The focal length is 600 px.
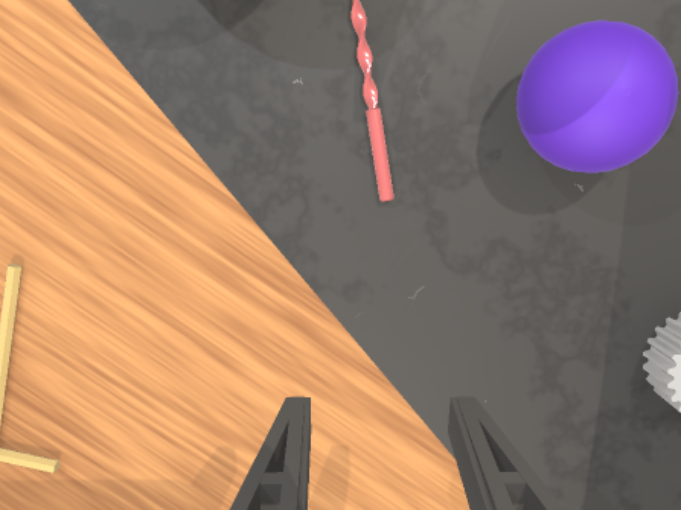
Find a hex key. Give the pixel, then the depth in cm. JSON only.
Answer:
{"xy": [0, 385], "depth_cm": 19.9}

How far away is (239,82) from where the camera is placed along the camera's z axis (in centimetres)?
18.2

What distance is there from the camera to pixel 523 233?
189 mm

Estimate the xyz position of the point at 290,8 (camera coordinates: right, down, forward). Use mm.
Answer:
(-15, -74, 178)

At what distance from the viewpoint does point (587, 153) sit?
152 millimetres

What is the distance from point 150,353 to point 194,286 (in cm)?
2.8

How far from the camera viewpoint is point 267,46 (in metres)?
0.180

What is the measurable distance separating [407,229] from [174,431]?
0.342 ft

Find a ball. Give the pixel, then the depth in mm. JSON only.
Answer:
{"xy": [597, 96], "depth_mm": 143}

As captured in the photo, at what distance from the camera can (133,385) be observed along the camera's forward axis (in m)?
0.202

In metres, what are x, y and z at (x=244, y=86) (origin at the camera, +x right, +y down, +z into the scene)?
(-0.029, -0.052, 0.182)

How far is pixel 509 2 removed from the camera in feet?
0.578

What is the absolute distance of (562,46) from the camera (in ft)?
0.492

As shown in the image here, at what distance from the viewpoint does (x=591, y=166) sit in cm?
15.7
